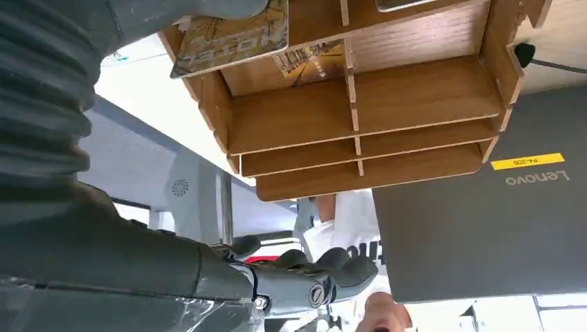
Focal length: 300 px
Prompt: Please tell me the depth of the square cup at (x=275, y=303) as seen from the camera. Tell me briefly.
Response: I can't tell, because I don't see any square cup.

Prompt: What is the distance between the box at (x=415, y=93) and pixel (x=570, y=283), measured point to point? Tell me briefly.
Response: About 23.2 cm, straight-line.

